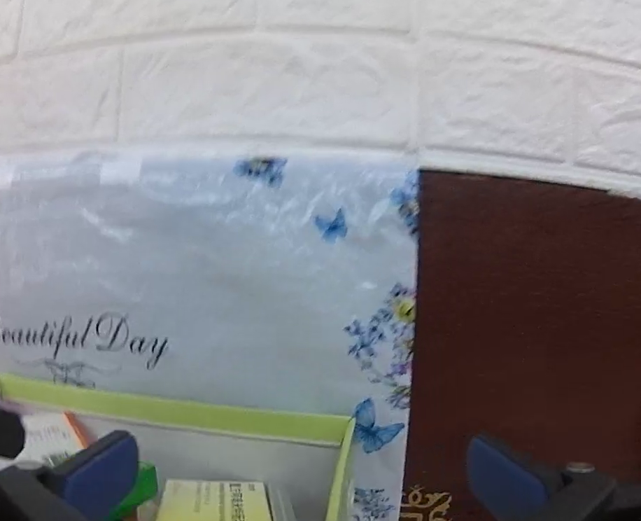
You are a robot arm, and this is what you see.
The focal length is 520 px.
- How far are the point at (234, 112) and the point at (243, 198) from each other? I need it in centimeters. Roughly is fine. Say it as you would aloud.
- Six centimetres.
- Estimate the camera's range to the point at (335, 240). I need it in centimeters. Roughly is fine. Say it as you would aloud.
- Thirty centimetres.
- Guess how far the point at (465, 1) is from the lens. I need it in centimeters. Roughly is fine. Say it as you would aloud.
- Thirty centimetres.
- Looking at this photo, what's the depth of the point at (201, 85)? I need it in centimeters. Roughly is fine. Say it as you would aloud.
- Thirty-two centimetres.
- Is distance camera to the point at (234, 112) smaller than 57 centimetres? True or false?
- True.
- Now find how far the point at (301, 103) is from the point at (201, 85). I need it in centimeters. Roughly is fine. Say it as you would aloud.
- Seven centimetres.
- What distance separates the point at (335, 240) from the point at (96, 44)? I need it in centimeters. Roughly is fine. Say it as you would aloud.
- Twenty-two centimetres.
